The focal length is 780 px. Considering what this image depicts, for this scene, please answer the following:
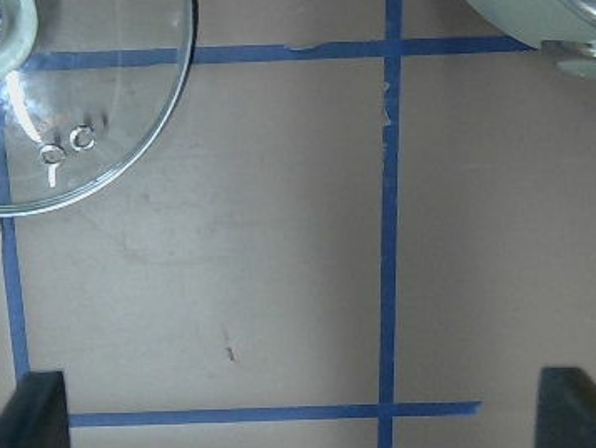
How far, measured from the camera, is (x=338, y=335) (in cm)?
51.1

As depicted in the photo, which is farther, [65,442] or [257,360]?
[257,360]

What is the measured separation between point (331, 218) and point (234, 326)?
95 mm

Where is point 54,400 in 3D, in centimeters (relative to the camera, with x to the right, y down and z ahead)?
(-4.2, 3.1, 13.4)

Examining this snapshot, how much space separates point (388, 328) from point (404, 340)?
1.4 cm

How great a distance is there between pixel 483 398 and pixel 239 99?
25.4 centimetres

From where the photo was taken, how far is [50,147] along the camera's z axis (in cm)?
46.6

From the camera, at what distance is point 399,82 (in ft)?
1.539

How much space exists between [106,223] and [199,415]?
5.68 inches

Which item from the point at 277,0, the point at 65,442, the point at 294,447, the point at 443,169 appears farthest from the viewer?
the point at 294,447

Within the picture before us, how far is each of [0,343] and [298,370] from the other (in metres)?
0.194

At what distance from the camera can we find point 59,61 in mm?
452

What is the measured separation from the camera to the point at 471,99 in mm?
475

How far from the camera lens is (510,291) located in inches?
20.08

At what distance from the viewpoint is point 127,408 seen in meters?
0.516

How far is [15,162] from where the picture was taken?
0.467 m

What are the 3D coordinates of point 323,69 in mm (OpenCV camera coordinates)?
(15, -92, 464)

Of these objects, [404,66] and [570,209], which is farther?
[570,209]

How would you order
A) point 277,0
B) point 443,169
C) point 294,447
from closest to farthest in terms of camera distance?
point 277,0 < point 443,169 < point 294,447

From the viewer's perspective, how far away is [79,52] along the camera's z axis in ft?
1.483

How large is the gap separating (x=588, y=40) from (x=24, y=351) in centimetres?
37.8

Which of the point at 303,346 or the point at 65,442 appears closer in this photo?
the point at 65,442

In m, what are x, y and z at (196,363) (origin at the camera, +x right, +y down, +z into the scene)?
(-0.067, 0.091, 0.510)
